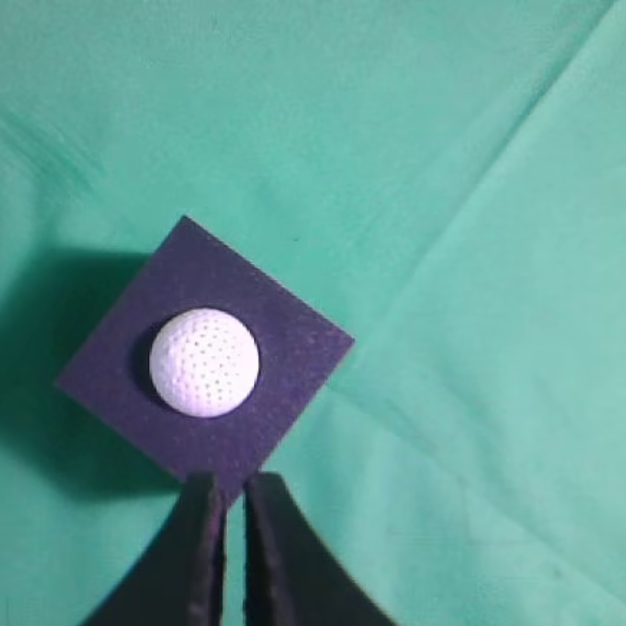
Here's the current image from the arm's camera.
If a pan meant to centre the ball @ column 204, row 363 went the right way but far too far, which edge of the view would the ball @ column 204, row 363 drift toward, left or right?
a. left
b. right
b
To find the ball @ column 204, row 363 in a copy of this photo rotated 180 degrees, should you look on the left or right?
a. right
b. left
a
